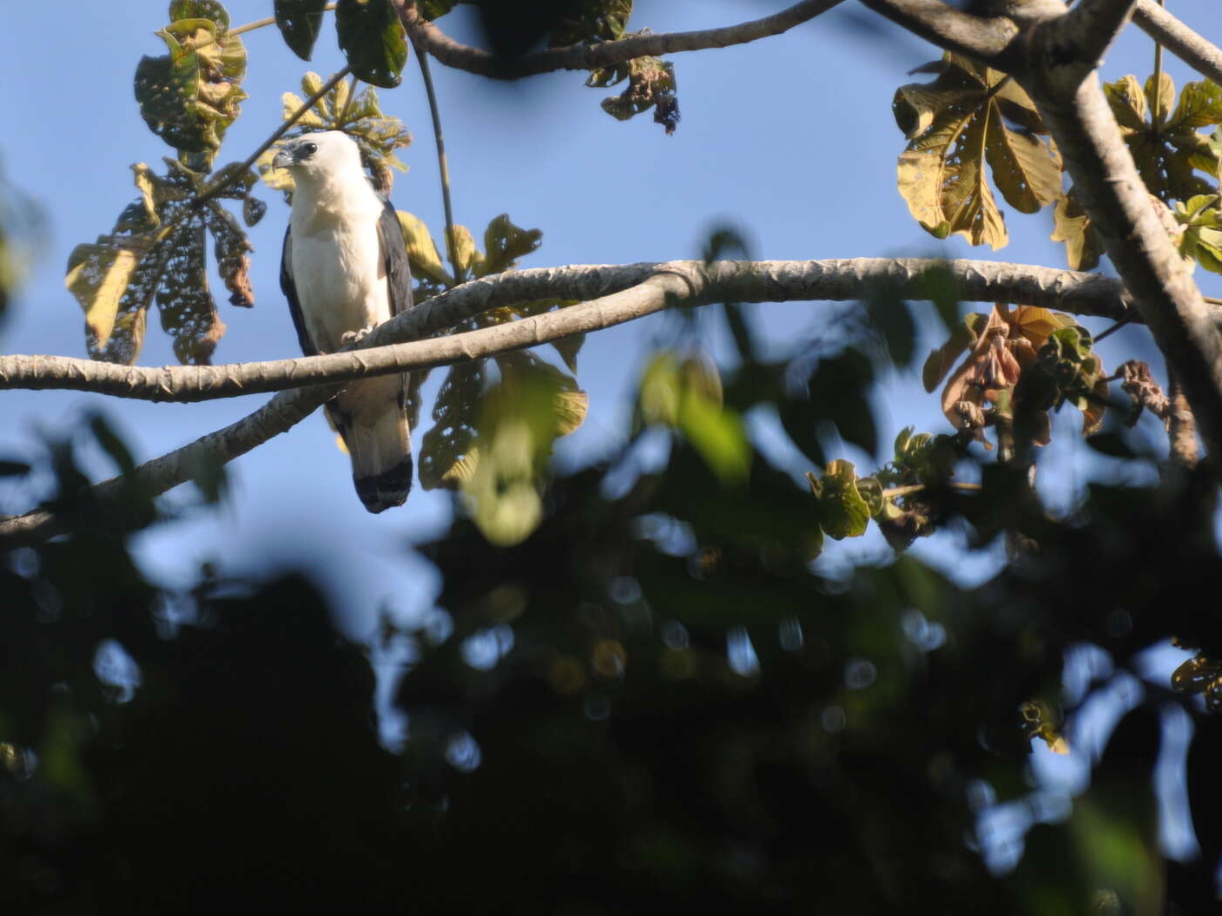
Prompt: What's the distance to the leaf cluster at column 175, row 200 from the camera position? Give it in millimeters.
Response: 2466

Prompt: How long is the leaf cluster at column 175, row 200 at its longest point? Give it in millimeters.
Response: 471

